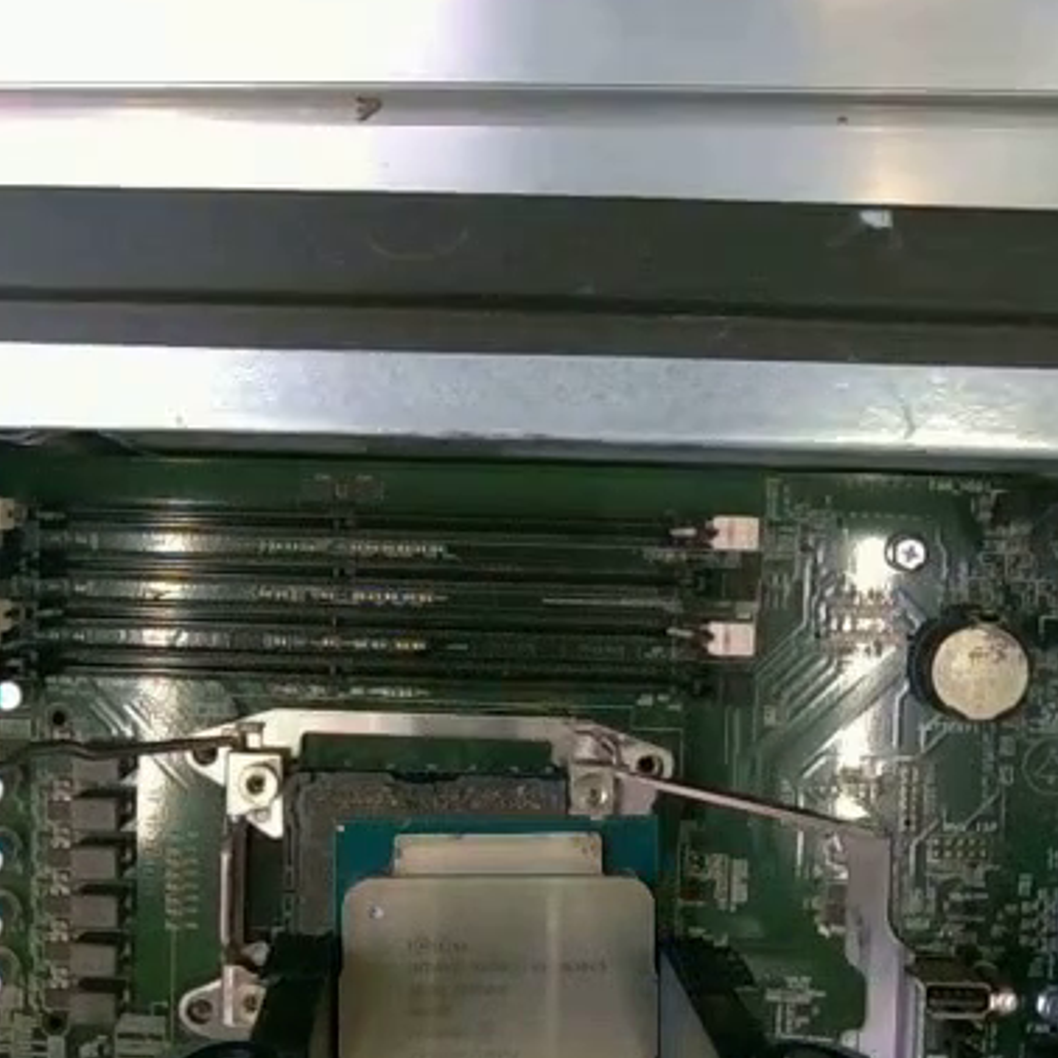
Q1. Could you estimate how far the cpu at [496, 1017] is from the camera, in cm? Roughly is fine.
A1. Approx. 15 cm

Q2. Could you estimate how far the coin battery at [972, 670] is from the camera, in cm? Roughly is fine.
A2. Approx. 23 cm

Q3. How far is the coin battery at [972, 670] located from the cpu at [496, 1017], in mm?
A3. Approx. 137 mm

